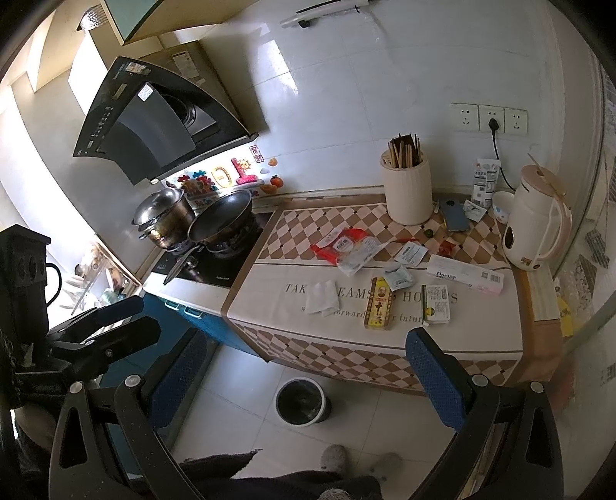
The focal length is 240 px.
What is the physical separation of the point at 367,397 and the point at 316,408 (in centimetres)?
27.2

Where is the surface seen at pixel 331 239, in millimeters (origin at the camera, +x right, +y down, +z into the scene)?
(74, -61, 765)

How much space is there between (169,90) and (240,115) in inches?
11.84

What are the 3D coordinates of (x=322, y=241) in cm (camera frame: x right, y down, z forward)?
(4.6, -5.5, 77.5)

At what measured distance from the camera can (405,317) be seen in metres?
0.504

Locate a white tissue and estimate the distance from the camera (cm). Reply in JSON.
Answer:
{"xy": [320, 296], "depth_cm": 63.1}

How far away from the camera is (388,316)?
508mm

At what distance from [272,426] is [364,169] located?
1.369 meters

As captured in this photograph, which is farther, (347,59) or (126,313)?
(347,59)

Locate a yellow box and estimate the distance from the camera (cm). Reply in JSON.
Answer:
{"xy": [379, 304], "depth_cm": 53.7}

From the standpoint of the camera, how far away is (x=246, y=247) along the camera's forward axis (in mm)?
895

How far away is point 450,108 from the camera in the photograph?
48.0 cm

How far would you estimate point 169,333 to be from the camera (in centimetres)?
119.0

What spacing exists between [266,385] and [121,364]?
0.884 m

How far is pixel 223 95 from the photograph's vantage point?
2.037 feet

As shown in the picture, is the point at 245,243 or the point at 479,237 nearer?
the point at 479,237

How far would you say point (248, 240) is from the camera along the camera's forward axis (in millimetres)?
912

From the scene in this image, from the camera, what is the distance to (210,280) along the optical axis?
0.853m

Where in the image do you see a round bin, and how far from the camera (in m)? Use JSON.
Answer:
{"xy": [303, 400], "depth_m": 1.063}

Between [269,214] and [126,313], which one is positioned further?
[269,214]
